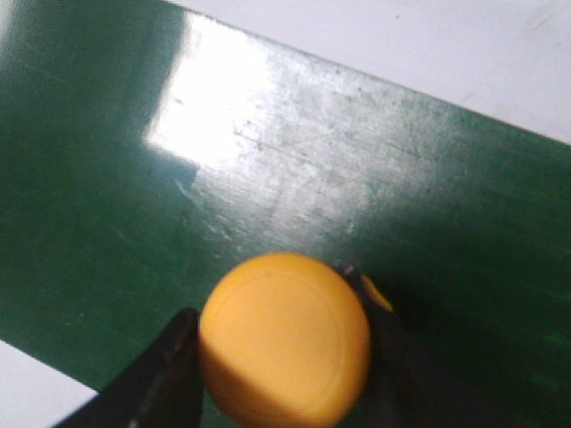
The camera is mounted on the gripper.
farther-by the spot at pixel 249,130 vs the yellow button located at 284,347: 8.8cm
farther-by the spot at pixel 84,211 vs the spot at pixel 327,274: 9.3cm
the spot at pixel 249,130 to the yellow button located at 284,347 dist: 10.5cm
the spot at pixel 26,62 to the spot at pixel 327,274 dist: 16.6cm
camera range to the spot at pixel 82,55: 19.5cm
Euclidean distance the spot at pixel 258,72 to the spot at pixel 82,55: 7.2cm
